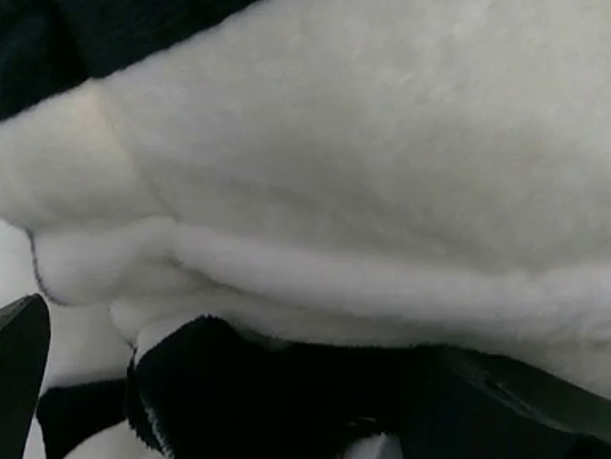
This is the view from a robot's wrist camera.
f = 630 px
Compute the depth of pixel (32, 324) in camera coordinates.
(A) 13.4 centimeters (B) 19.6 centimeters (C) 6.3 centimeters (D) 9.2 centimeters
(A)

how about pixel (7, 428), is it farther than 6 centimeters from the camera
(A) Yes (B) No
(A)

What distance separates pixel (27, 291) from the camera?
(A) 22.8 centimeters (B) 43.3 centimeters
(A)

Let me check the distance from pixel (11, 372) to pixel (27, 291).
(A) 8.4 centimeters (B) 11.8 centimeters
(B)

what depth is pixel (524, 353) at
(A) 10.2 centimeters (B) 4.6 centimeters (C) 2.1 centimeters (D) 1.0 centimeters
(A)

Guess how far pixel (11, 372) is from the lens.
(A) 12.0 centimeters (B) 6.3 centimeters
(A)

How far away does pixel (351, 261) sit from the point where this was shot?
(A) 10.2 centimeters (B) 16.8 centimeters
(A)

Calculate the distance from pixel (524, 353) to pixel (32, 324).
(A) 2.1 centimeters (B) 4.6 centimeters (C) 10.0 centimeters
(C)

